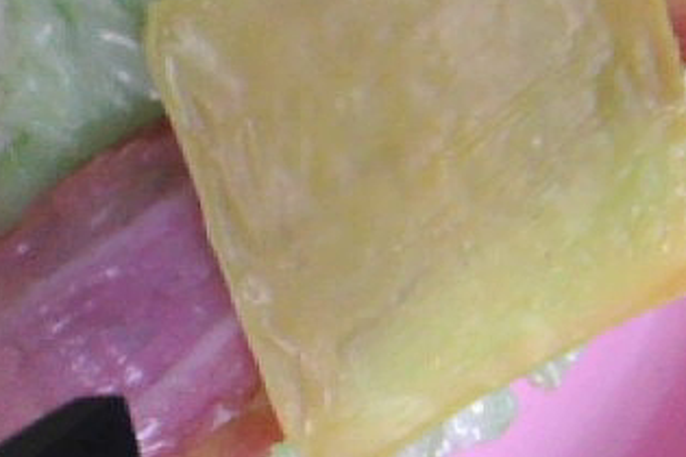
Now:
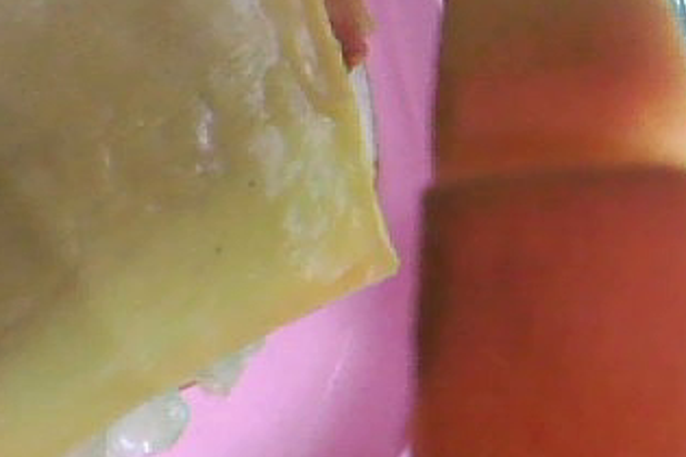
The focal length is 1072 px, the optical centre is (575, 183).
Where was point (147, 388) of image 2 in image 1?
[478, 388]
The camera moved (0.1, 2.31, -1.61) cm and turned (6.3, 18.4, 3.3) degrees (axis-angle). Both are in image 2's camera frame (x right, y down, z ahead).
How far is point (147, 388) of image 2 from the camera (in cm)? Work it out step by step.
Match in image 1: (478, 388)
Lens distortion: small
Corrected for the turn = (478, 388) rotated by (-6.3, -18.4, -3.3) degrees = (116, 554)
Parallax in y = 554 - 388 = 166 px
Pixels from centre = 554 - 183 = 371 px
Depth = (focal length * move down - pixels from centre * move ahead) / parallax = (1072 * 2.31 - 371 * (-1.61)) / 166 = (2476.32 - (-597.31)) / 166 = 3073.63 / 166 = 18.5 cm
